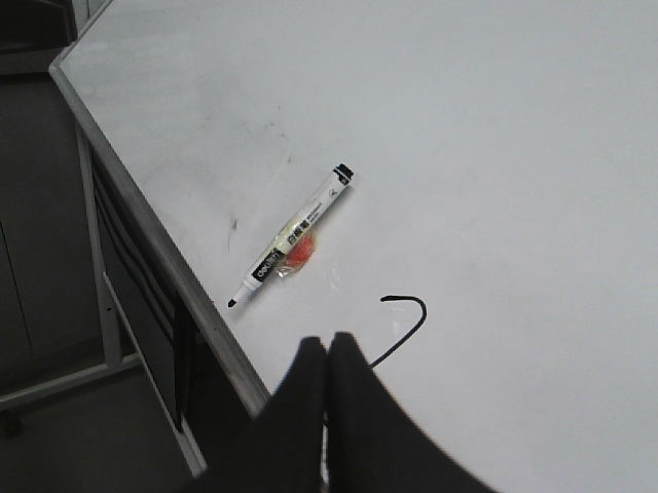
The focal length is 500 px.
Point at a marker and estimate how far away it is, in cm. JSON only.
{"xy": [332, 187], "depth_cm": 36.3}
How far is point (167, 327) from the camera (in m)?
0.660
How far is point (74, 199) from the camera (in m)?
1.001
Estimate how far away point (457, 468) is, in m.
0.066
